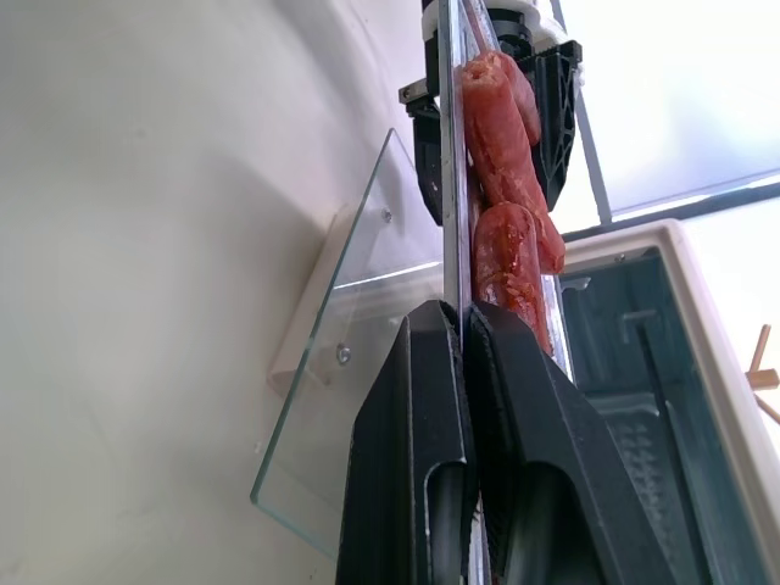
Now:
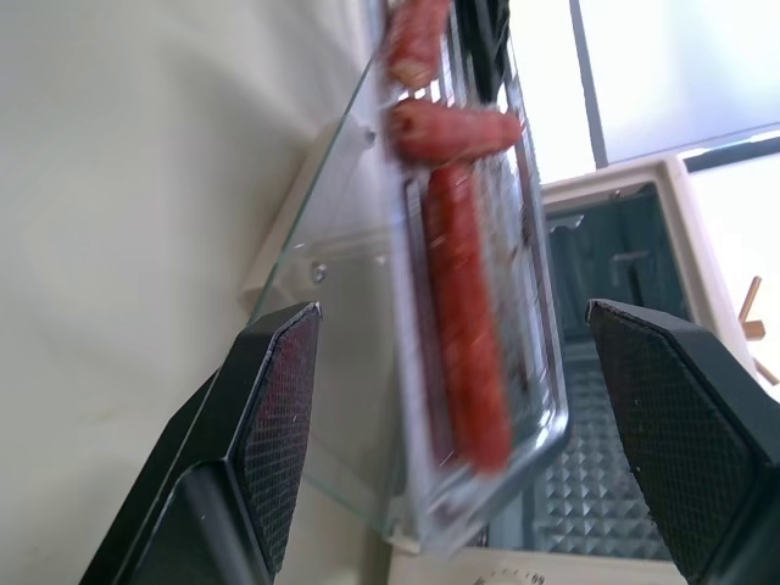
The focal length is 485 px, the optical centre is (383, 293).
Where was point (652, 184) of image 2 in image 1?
[655, 248]
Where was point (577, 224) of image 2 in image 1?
[584, 286]
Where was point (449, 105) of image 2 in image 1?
moved
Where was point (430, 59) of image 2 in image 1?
moved
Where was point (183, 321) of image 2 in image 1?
[220, 408]
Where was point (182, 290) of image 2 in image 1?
[218, 379]
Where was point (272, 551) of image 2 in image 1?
on the gripper
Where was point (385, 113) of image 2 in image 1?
moved
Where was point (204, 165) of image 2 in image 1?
[235, 257]
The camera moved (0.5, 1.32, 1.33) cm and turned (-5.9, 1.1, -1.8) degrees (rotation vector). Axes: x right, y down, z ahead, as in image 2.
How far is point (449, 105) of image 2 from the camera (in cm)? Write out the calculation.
In image 1: it moved, so can't triangulate
Depth ≈ 15.7 cm
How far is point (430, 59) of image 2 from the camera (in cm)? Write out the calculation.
In image 1: it moved, so can't triangulate
Depth ≈ 16.2 cm
